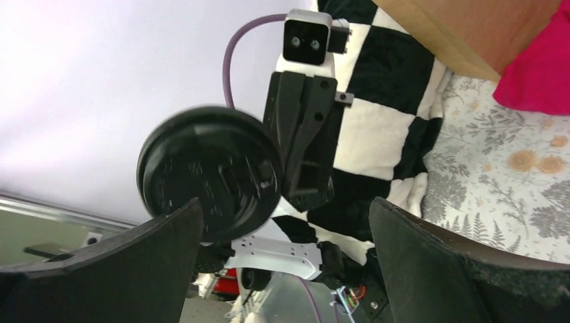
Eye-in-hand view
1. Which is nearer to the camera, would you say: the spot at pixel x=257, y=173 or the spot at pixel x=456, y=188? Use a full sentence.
Looking at the spot at pixel x=257, y=173 and the spot at pixel x=456, y=188, the camera sits closer to the spot at pixel x=257, y=173.
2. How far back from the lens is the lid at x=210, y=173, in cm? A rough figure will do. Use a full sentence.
In this image, the depth of the lid at x=210, y=173 is roughly 17 centimetres.
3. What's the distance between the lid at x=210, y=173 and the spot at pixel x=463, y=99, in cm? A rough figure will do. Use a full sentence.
The Euclidean distance from the lid at x=210, y=173 to the spot at pixel x=463, y=99 measures 64 centimetres.
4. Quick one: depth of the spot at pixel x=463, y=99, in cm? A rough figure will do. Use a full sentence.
The depth at the spot at pixel x=463, y=99 is 62 centimetres.
